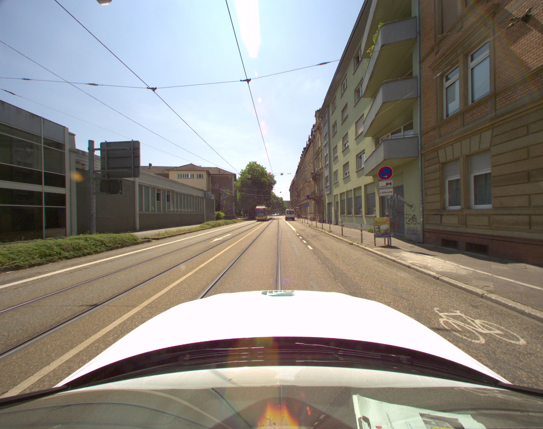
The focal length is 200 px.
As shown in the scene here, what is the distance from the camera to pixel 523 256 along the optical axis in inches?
216

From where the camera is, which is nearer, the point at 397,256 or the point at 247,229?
the point at 397,256

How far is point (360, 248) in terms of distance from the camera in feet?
30.4

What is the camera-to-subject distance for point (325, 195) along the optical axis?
28.8 metres

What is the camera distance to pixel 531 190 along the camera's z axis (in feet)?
17.5

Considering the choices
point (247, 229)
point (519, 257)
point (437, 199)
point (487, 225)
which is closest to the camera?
point (519, 257)

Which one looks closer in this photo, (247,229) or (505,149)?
(505,149)

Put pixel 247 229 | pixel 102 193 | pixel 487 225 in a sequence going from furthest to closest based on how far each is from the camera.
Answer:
pixel 247 229
pixel 102 193
pixel 487 225

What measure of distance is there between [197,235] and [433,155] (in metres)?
15.7

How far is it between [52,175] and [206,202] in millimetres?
24891

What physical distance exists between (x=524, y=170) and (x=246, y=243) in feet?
33.9

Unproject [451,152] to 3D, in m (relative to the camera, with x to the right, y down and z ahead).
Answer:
(6.71, -2.29, 7.74)

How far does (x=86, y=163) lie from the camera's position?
1428 cm

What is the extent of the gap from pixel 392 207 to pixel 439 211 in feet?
12.7

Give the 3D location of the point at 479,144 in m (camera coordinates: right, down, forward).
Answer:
(6.70, -2.22, 6.66)

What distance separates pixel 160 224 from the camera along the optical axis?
75.3ft

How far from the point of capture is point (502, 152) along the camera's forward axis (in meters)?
6.01

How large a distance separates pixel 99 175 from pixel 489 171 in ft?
71.7

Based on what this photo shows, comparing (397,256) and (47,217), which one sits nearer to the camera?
(397,256)

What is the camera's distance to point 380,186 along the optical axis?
29.5ft

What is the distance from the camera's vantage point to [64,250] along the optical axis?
787cm

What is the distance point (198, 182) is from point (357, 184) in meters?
49.2

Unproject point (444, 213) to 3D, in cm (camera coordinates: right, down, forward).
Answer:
(680, 3, 815)
